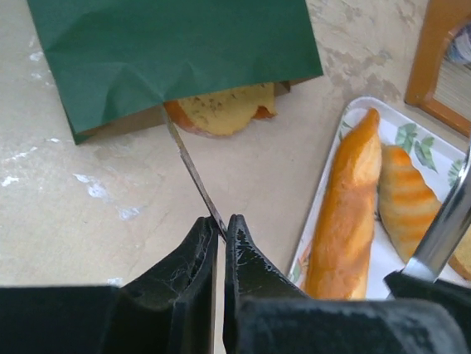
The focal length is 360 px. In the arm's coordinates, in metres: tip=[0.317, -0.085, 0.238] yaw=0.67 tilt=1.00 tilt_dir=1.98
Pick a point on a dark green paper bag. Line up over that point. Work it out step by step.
Dark green paper bag: pixel (162, 30)
Going straight down, the gripper lands at: (149, 210)
Gap right in the picture ≈ -0.007 m, after correcting for the viewing angle (in raw pixels, the point is right of the landing spot)
Gap up in the picture ≈ 0.143 m
Picture right, in the arm's axes = (cos(yaw), sin(yaw)) = (cos(0.67), sin(0.67)) = (0.784, 0.621)
Picture up, in the arm's axes = (-sin(yaw), cos(yaw)) = (-0.621, 0.784)
Move = gap right × picture right + gap up × picture up = -0.007 × (0.784, 0.621) + 0.143 × (-0.621, 0.784) = (-0.094, 0.108) m
New position = tip + move = (0.317, -0.085) + (-0.094, 0.108) = (0.223, 0.023) m
Length of the move = √((-0.094)² + 0.108²) = 0.143 m
Lined up already (within 0.02 m)? 0.143 ≥ 0.02, so no
